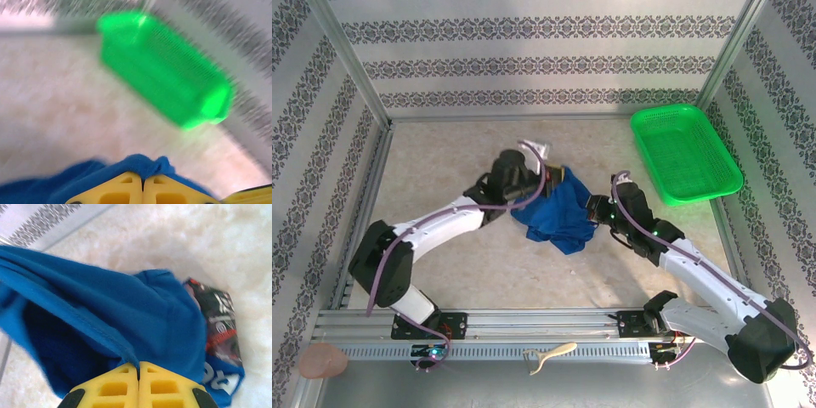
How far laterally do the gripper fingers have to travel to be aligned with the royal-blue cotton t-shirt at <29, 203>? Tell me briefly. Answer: 13.2 centimeters to the left.
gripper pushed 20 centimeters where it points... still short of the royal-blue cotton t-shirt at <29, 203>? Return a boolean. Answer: False
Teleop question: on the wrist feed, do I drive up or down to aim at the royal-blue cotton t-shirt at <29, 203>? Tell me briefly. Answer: Camera frame says down.
